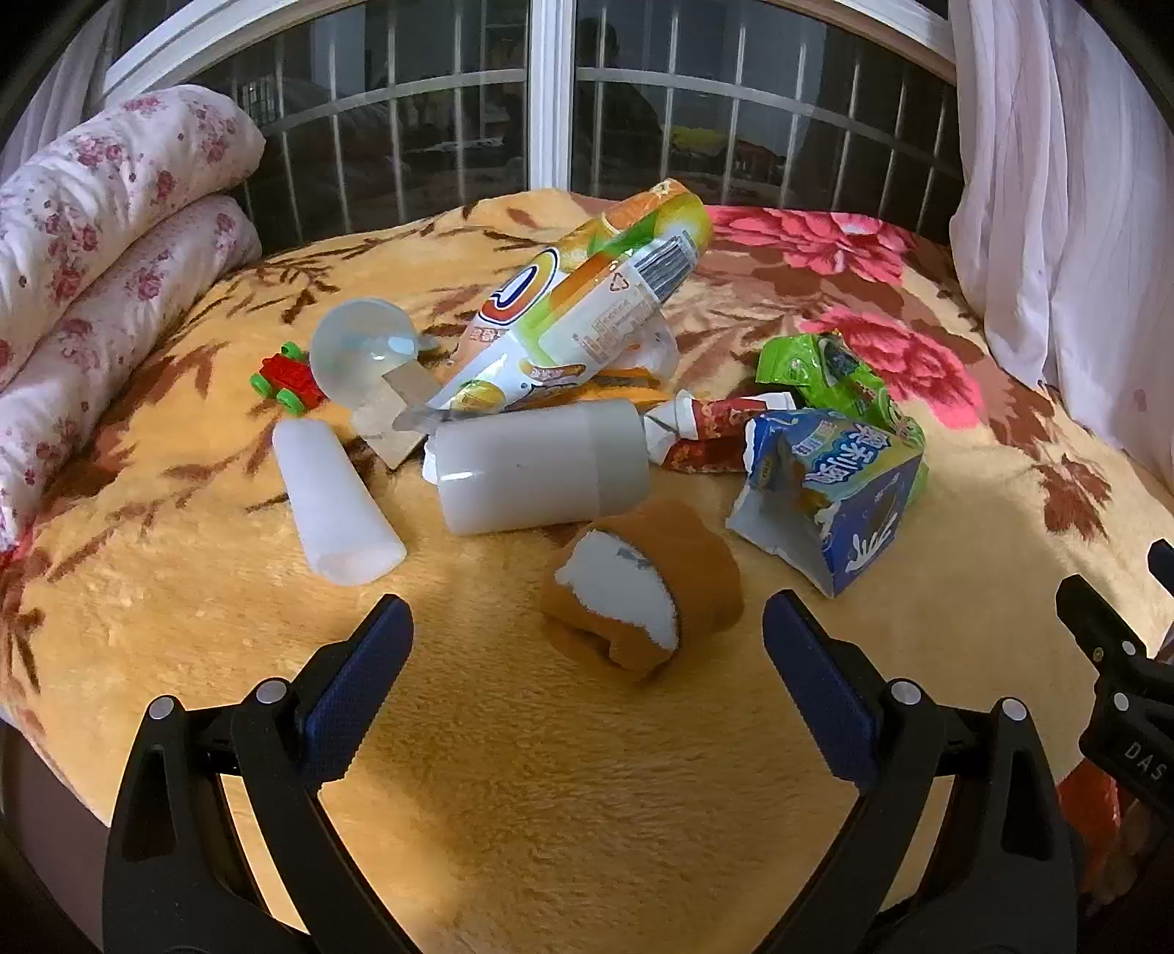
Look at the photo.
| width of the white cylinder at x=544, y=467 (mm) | 43 |
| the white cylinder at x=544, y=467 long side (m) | 0.077 |
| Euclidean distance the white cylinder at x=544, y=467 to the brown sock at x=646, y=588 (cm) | 6.8 |
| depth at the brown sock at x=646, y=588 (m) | 0.108 |
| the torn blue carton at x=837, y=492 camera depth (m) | 0.128 |
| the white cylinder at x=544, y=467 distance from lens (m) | 0.161 |
